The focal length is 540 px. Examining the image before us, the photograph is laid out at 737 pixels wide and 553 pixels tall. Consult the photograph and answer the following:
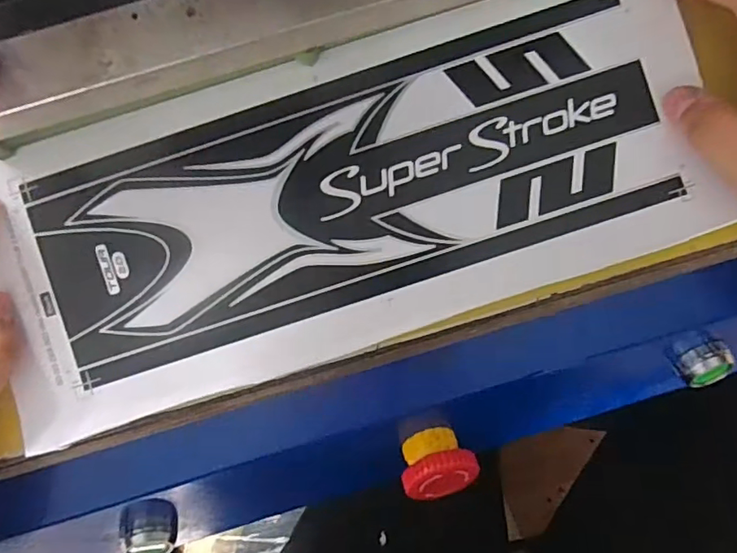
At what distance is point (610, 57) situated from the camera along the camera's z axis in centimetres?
23.6

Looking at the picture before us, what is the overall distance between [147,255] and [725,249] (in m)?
0.25

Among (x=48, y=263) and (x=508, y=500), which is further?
(x=508, y=500)

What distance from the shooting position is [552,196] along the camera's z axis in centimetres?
23.4

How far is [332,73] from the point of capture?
231 mm

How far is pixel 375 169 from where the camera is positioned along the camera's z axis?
23.2cm

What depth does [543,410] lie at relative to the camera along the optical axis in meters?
0.31

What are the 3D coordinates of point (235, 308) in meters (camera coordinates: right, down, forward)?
(-0.056, 0.014, 0.229)

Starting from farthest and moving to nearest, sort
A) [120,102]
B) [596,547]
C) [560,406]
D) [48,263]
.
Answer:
[596,547]
[560,406]
[48,263]
[120,102]

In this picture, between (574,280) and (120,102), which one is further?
(574,280)

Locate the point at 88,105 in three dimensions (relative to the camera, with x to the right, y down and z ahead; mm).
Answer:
(-104, -63, 199)

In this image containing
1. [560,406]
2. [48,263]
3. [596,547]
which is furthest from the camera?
[596,547]

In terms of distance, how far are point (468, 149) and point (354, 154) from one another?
4.9 cm

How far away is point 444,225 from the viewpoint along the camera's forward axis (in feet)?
0.76

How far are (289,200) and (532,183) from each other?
0.10 m

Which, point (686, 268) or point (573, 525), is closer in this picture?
point (686, 268)

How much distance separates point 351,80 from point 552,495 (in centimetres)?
43.2

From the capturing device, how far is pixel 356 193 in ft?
0.76

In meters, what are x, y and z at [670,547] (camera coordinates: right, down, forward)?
(0.249, 0.224, 0.452)

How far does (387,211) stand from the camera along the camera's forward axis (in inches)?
9.12

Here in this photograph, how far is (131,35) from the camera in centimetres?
19.2

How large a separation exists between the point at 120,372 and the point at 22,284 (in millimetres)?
54

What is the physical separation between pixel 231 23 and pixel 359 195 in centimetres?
8.1
